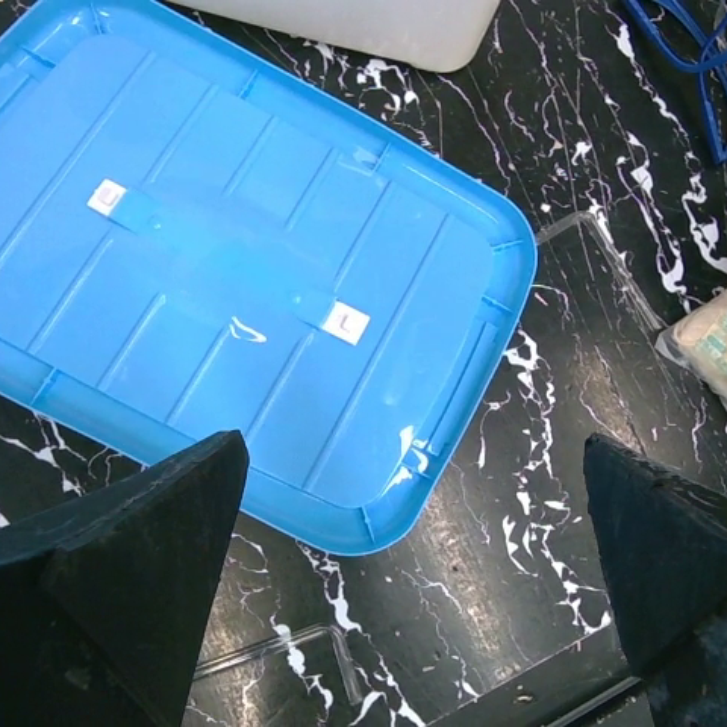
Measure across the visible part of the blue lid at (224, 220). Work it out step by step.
Physical span: about 24.3 cm
Edges: (106, 443), (299, 81)
Apparent span = sqrt((299 - 106)^2 + (443 - 81)^2) = 410 px
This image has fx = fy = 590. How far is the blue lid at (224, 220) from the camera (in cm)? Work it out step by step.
Depth = focal length * physical span / apparent span = 590 * 24.3 / 410 = 35.0 cm
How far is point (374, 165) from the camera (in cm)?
37.2
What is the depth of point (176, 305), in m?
0.333
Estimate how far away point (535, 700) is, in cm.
34.2
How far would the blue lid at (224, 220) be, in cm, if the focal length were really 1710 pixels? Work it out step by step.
Depth = focal length * physical span / apparent span = 1710 * 24.3 / 410 = 101.3 cm
